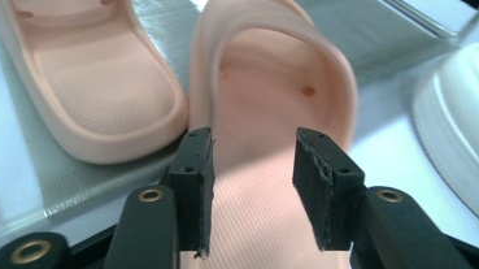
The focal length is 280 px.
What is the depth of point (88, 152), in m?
0.159
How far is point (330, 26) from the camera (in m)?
0.318
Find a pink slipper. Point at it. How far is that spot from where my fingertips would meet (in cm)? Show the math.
Where the fingertips would meet: pixel (248, 143), depth ≈ 10.8 cm
Pink slipper: pixel (103, 87), depth ≈ 17.4 cm
Forward = object depth − fingertip depth = 17.4 − 10.8 = 6.6 cm
Right of the fingertips ≈ -8.7 cm
Down from the fingertips ≈ -3.8 cm
Straight-line distance = √(forward² + right² + down²) = √(6.6² + (-8.7)² + (-3.8)²) = 11.6 cm
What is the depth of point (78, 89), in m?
0.172
